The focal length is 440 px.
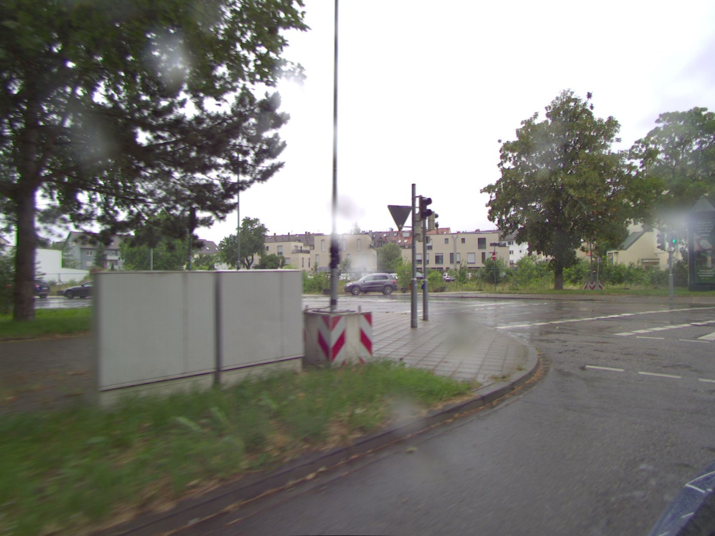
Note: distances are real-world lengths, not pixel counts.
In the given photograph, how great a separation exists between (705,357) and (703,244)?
74.7ft

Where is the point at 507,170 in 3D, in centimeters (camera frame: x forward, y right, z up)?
(2988, 997, 628)

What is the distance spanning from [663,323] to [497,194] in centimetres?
2203

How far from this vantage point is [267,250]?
208 inches

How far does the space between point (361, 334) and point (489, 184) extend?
81.0ft

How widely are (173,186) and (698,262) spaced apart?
2809 cm

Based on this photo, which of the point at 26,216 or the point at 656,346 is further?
the point at 26,216

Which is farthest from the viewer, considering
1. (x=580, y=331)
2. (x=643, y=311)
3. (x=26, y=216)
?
(x=643, y=311)

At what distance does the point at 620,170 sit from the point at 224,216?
25091 millimetres

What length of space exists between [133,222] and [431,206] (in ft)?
31.9

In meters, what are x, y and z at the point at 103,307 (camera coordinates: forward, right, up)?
(4.08, -2.38, -0.36)

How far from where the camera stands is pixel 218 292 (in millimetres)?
5004

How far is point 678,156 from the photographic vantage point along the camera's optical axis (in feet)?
98.9

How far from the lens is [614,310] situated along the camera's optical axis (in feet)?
49.8

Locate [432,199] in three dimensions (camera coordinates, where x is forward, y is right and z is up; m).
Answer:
(10.95, 1.83, 1.62)

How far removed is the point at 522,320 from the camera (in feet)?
41.5

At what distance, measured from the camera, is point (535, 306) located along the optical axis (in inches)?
660

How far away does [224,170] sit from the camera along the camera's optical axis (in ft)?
43.6

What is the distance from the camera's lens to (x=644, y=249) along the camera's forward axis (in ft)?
183

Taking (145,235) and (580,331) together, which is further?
(145,235)

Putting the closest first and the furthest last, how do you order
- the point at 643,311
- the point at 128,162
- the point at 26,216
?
the point at 128,162 < the point at 26,216 < the point at 643,311

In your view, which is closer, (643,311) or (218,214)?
(218,214)

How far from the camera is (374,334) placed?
904 centimetres
